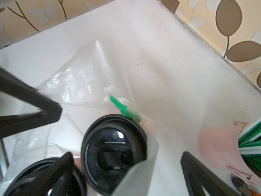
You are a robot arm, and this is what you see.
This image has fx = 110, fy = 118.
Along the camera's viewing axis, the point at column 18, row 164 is 26 cm out.
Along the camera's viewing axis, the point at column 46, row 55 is 36 cm out.
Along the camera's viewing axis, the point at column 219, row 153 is 24 cm out.
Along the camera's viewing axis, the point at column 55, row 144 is 28 cm out.
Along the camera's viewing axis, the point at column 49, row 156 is 27 cm out.
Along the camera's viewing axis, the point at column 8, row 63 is 35 cm out.
